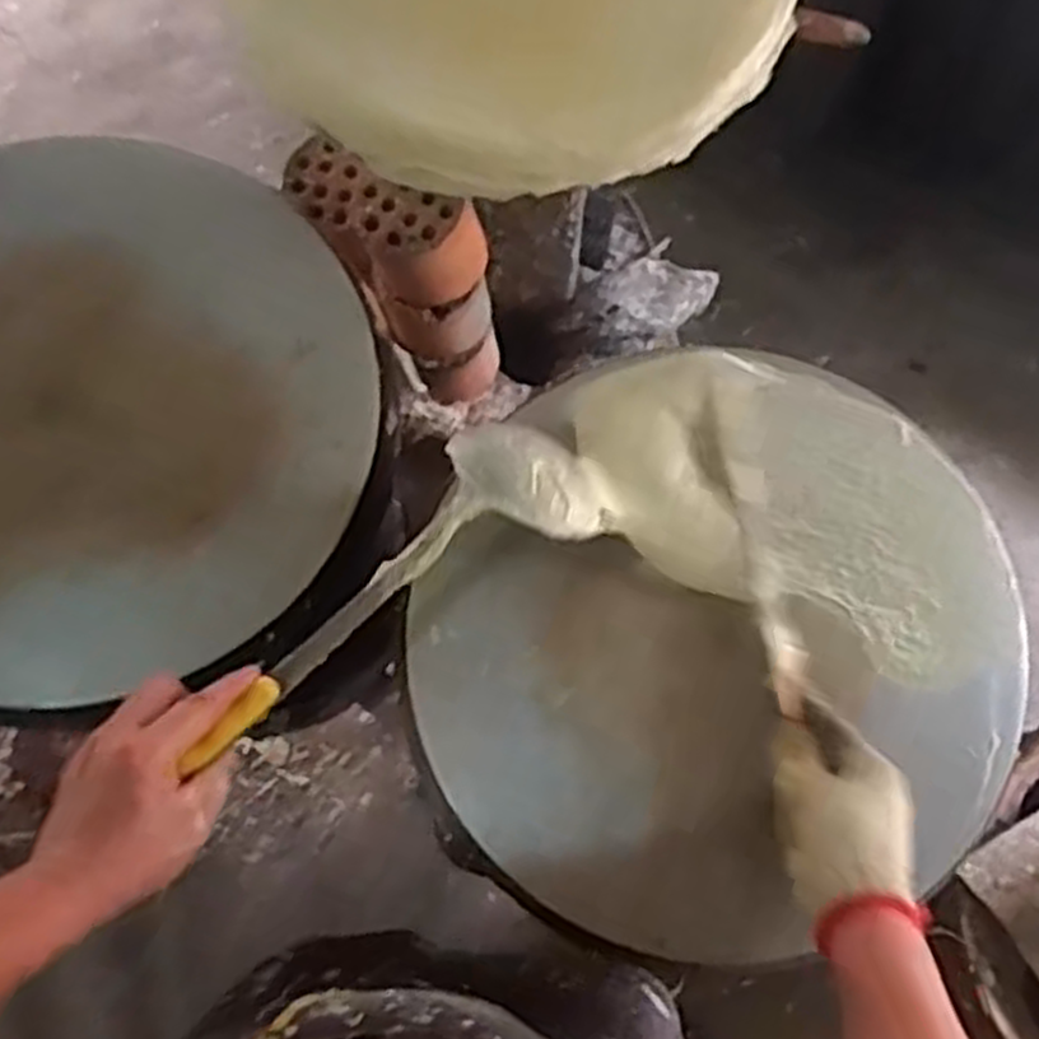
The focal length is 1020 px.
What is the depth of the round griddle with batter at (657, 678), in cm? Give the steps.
Endpoints: (404, 658), (1030, 658)
Real size ≈ 39.3 cm
Apparent size = 1030 - 404 = 626 px
Depth = focal length * real size / apparent size = 1020 * 39.3 / 626 = 64.0 cm
